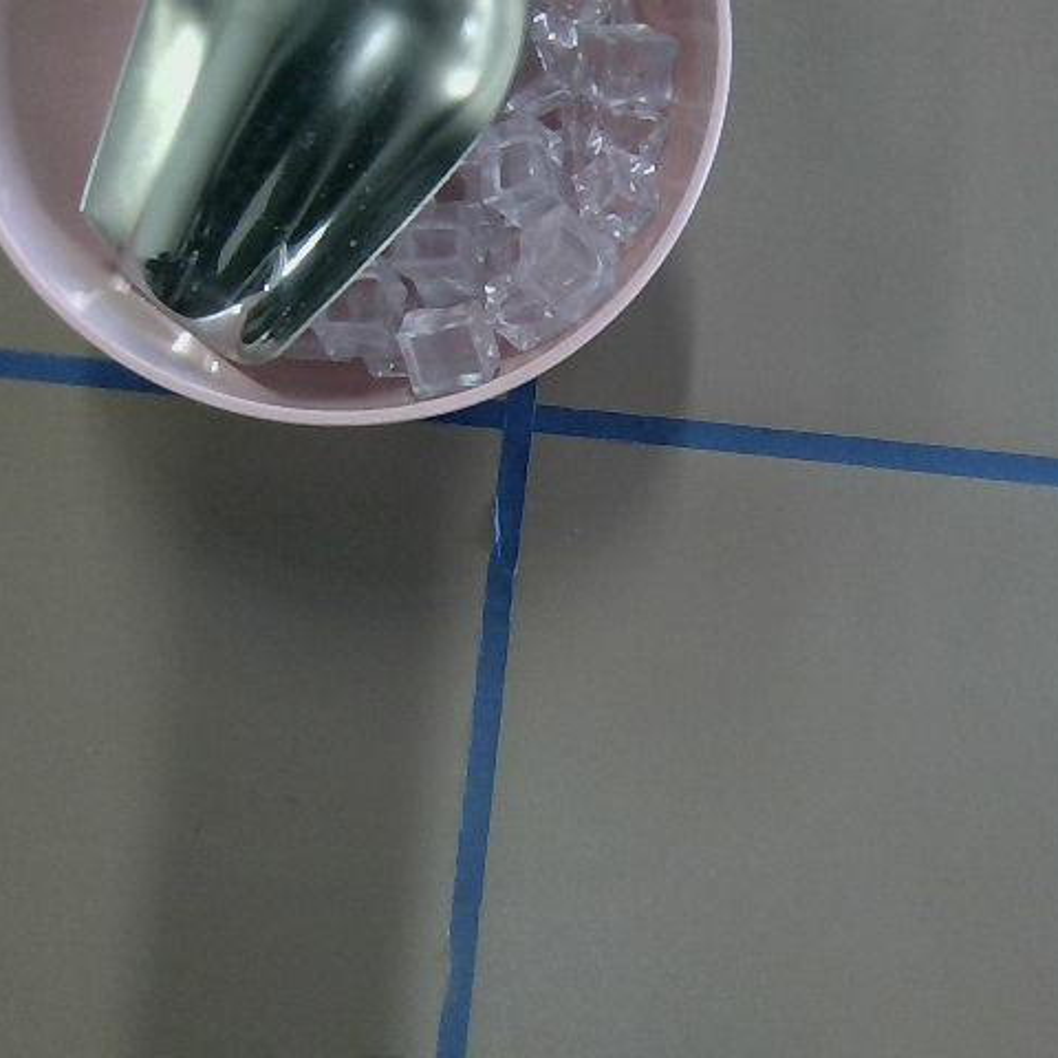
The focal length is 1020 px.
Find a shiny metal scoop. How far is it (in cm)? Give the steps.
Pixel: (300, 122)
Edges: (87, 181), (444, 181)
Apparent size = 444 - 87 = 357 px
True size ≈ 10.3 cm
Distance = focal length × true size / apparent size = 1020 × 10.3 / 357 = 29.4 cm
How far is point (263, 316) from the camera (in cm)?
28.8
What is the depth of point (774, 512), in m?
0.357
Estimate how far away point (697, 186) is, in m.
0.262
